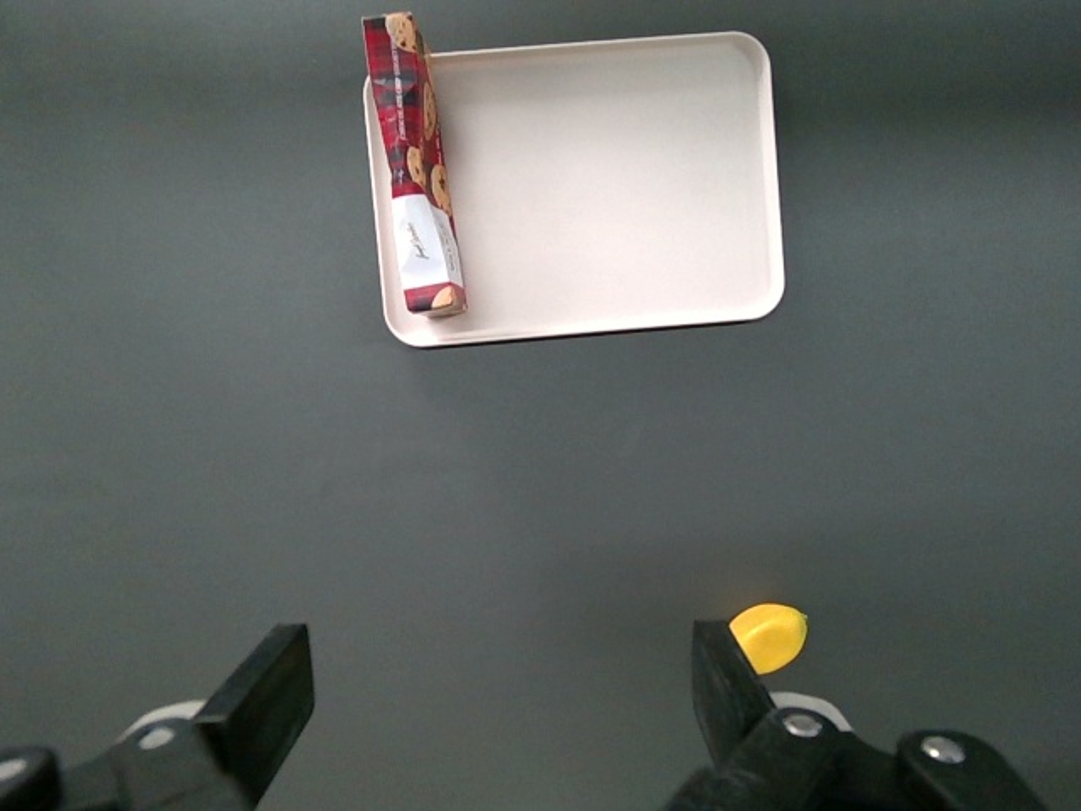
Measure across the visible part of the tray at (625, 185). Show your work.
True span ≈ 37.3 cm
Edge pixels: (374, 205), (778, 171)
Apparent span = √((778 - 374)² + (205 - 171)²) = 405 px
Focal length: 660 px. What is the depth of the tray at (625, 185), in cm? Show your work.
Depth = focal length · true span / apparent span = 660 · 37.3 / 405 = 60.8 cm
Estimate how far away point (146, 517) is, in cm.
61.7
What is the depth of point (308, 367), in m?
0.610
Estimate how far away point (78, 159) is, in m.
0.595
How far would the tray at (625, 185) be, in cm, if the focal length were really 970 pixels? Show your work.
Depth = focal length · true span / apparent span = 970 · 37.3 / 405 = 89.3 cm
